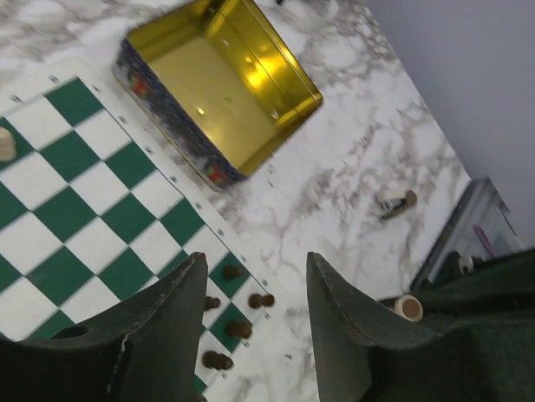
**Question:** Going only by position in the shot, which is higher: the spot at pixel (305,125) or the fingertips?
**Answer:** the spot at pixel (305,125)

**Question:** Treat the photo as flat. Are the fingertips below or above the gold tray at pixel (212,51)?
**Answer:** below

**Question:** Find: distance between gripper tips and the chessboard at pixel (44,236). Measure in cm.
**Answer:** 24cm

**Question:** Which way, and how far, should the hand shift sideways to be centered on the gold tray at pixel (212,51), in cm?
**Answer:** 6cm left

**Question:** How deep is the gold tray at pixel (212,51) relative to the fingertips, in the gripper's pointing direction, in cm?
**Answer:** 35cm

